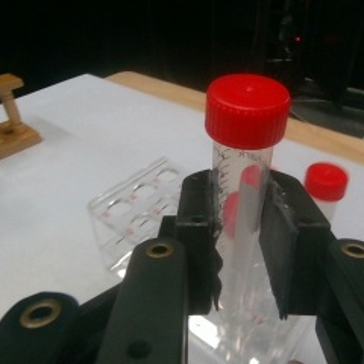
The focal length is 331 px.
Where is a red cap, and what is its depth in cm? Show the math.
Position in the image: (246, 111)
Endpoints: (205, 111), (288, 111)
Size in the image = 288 - 205 = 83 px
Actual size ≈ 1.7 cm
Depth = focal length * actual size / size in the image = 331 * 1.7 / 83 = 6.8 cm
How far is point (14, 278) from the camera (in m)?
0.27
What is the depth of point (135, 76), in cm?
69.1
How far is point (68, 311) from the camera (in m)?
0.06
